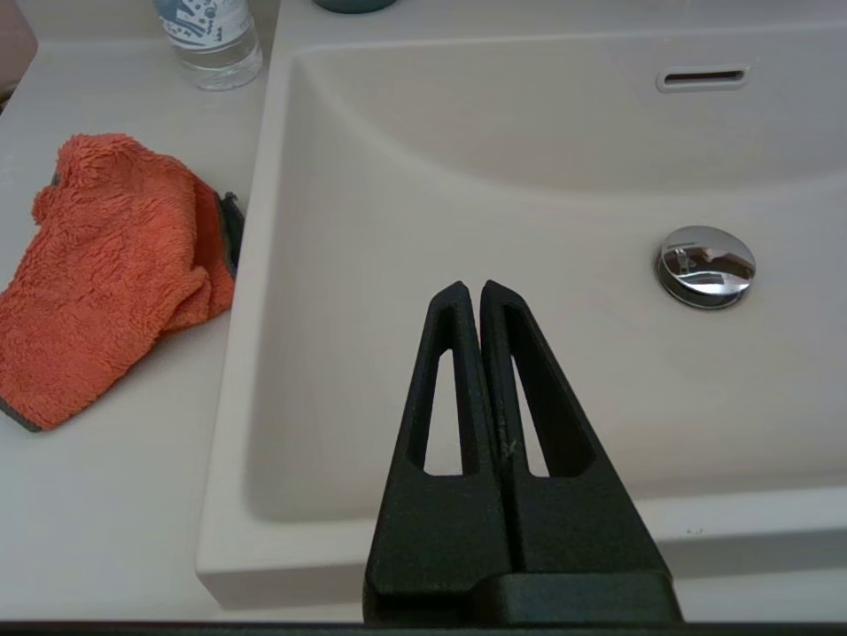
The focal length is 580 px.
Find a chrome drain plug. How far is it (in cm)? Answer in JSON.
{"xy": [705, 265], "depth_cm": 41.8}
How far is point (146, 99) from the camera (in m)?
0.46
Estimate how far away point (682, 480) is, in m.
0.32
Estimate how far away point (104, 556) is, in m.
0.27
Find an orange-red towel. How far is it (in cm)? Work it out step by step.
Position in the image: (100, 270)
Edges: (44, 430), (177, 160)
Apparent size = √((177 - 44)² + (430 - 160)²) = 301 px
Actual size ≈ 16.6 cm
Depth = focal length · actual size / apparent size = 580 · 16.6 / 301 = 32.0 cm
